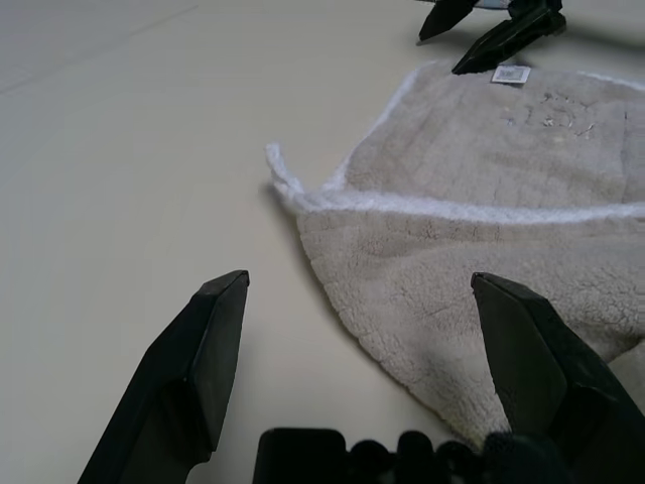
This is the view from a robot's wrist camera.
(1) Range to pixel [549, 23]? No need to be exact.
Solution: 0.32 m
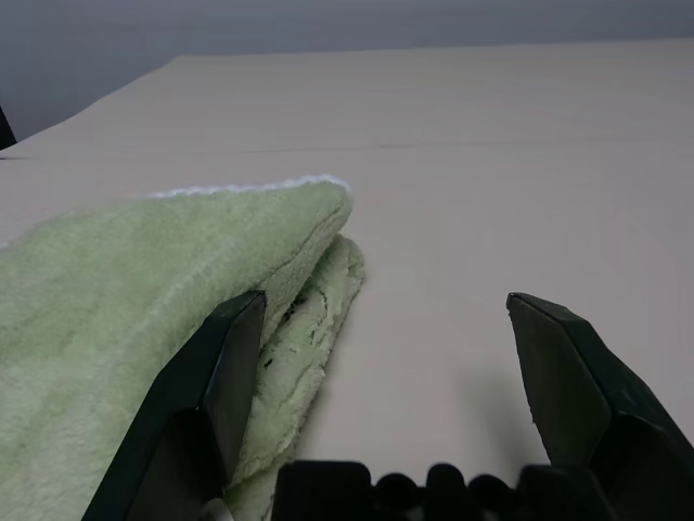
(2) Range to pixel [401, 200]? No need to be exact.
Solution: 0.29 m
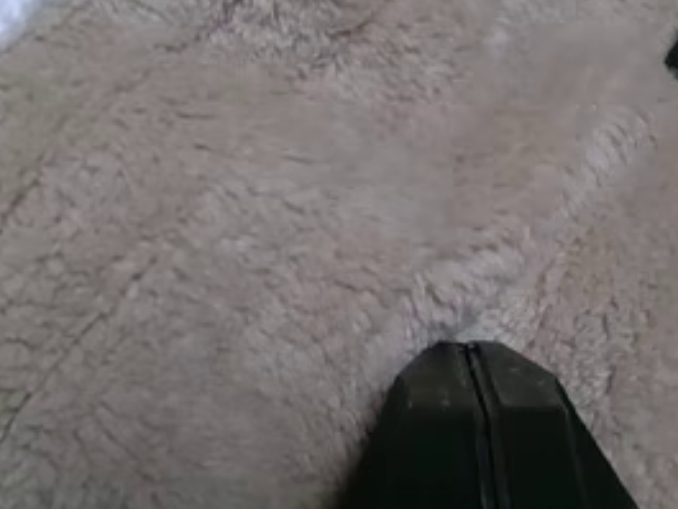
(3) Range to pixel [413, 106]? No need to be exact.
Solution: 0.14 m
